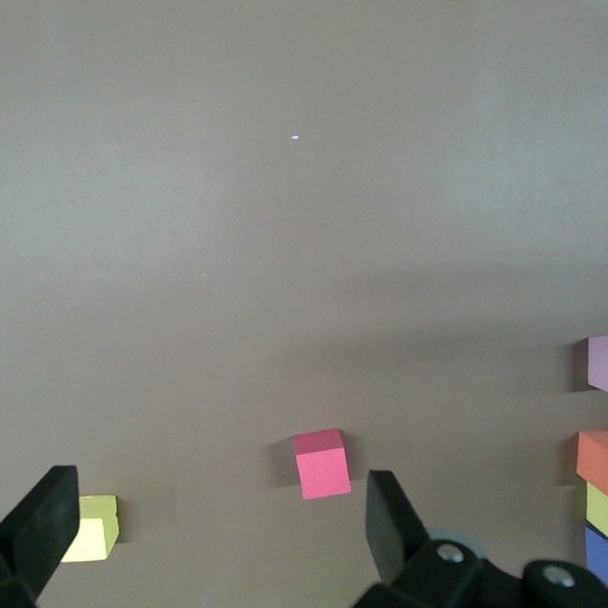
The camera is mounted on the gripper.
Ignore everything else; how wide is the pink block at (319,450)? ~2.3 inches
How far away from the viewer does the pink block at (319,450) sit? ~23.7 inches
